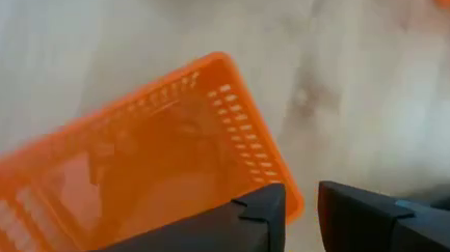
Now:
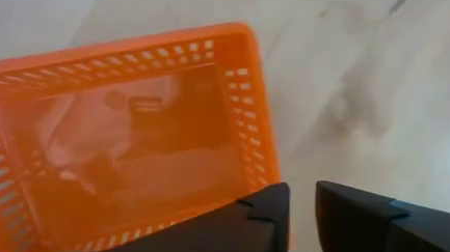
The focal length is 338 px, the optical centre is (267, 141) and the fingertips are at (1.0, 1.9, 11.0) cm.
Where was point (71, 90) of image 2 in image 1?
[87, 148]
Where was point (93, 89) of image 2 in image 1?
[103, 142]
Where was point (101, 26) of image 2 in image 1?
[99, 90]
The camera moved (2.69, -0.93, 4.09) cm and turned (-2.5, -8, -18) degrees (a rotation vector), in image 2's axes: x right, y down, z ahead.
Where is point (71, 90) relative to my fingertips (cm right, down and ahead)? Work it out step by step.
Match in image 1: (87, 148)
Lens distortion: small
Corrected for the turn = (87, 148) rotated by (2.5, 8, 18) degrees = (151, 88)
Disparity in x = 151 − 71 = 80 px
Pixels from centre = 151 − 267 = -116 px
Depth = (focal length × move right − pixels from centre × move ahead) ÷ disparity = (338 × 2.69 − (-116) × 4.09) ÷ 80 = (909.22 − (-474.44)) ÷ 80 = 1383.66 ÷ 80 = 17.3 cm
Right of the camera = (x − centre x) × depth ÷ focal length = (71 − 267) × 17.3 ÷ 338 = -10.0 cm
Down from the camera = (y − centre y) × depth ÷ focal length = (90 − 141) × 17.3 ÷ 338 = -2.6 cm
Offset = (right, down, depth) − fingertips = (-10.0, -2.6, 17.3) − (1.0, 1.9, 11.0) = (-11.0, -4.5, 6.3) cm
Between the fingers? no
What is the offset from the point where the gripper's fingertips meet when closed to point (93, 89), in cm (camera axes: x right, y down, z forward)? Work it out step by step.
Match in image 1: (103, 142)
Lens distortion: small
Corrected for the turn = (103, 142) rotated by (2.5, 8, 18) degrees = (166, 87)
Disparity in x = 166 − 93 = 73 px
Pixels from centre = 166 − 267 = -101 px
Depth = (focal length × move right − pixels from centre × move ahead) ÷ disparity = (338 × 2.69 − (-101) × 4.09) ÷ 73 = (909.22 − (-413.09)) ÷ 73 = 1322.31 ÷ 73 = 18.1 cm
Right of the camera = (x − centre x) × depth ÷ focal length = (93 − 267) × 18.1 ÷ 338 = -9.3 cm
Down from the camera = (y − centre y) × depth ÷ focal length = (89 − 141) × 18.1 ÷ 338 = -2.8 cm
Offset = (right, down, depth) − fingertips = (-9.3, -2.8, 18.1) − (1.0, 1.9, 11.0) = (-10.3, -4.7, 7.1) cm
Between the fingers? no
